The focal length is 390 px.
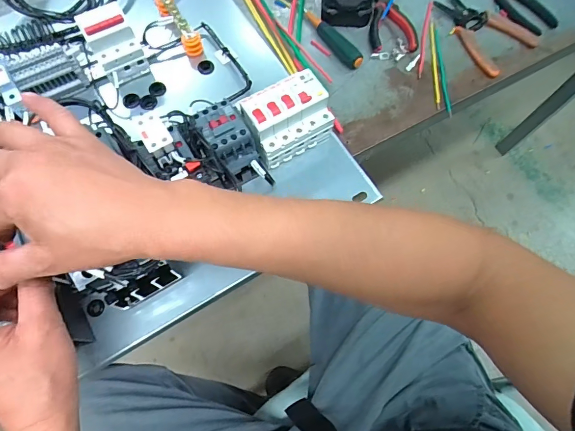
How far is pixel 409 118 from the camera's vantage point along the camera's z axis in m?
0.507

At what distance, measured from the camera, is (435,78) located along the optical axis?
53.0cm

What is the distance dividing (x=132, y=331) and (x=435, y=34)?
0.560m

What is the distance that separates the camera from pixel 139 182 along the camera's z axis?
0.268 metres

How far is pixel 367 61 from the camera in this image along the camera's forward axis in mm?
538

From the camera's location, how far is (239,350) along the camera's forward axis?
3.328ft

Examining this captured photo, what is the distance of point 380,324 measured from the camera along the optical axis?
504 mm

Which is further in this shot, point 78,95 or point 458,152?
point 458,152

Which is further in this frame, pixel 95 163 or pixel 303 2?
pixel 303 2

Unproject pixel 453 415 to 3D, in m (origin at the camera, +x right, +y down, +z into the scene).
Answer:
(0.186, 0.223, 0.434)

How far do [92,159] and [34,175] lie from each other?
0.116ft

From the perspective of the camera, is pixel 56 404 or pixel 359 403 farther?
pixel 359 403

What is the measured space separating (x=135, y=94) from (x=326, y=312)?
401mm

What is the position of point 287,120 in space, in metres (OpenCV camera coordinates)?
(0.000, -0.105, 0.423)

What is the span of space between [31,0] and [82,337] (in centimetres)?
49.8

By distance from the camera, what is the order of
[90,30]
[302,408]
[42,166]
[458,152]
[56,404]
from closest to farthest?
[42,166] → [56,404] → [90,30] → [302,408] → [458,152]

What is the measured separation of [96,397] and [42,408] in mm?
280

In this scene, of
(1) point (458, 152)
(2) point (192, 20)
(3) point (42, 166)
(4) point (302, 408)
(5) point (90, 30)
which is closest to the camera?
(3) point (42, 166)

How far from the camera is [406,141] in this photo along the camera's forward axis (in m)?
1.182

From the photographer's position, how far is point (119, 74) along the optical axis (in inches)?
19.22

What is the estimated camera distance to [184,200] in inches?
10.57

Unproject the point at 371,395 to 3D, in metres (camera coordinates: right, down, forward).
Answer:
(0.097, 0.208, 0.450)

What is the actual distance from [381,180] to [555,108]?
18.15 inches
